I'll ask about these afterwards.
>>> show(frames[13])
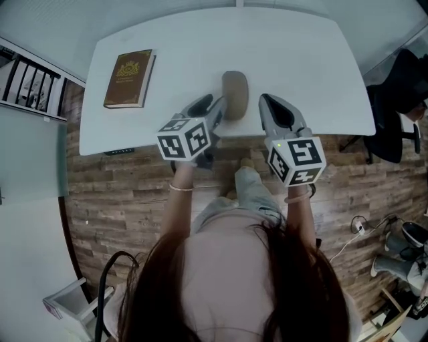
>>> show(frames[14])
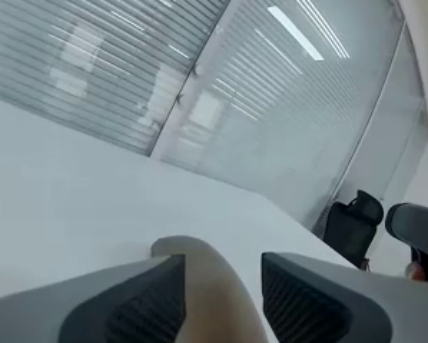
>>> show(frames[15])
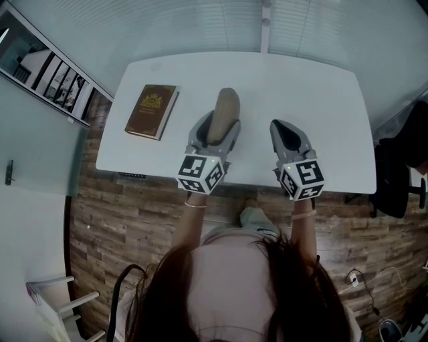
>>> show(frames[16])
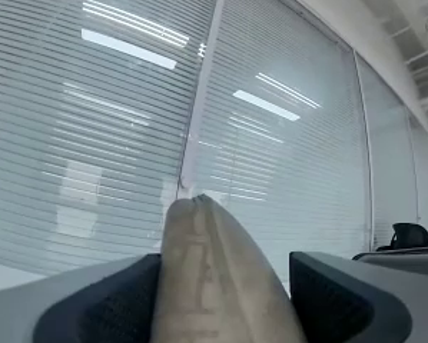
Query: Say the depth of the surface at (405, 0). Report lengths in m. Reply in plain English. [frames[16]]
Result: Approximately 1.491 meters.
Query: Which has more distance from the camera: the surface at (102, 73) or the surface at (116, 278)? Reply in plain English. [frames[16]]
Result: I'd go with the surface at (102, 73).
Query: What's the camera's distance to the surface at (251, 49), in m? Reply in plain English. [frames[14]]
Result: Roughly 0.650 meters from the viewpoint.
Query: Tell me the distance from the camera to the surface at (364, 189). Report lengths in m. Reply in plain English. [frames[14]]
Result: Close to 1.511 meters.
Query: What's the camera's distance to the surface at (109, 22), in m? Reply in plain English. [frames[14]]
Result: About 0.449 meters.
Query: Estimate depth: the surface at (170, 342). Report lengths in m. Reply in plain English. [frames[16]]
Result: It's roughly 0.064 meters from the lens.
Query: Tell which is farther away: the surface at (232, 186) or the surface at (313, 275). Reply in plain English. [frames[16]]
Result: The surface at (232, 186) is the more distant one.
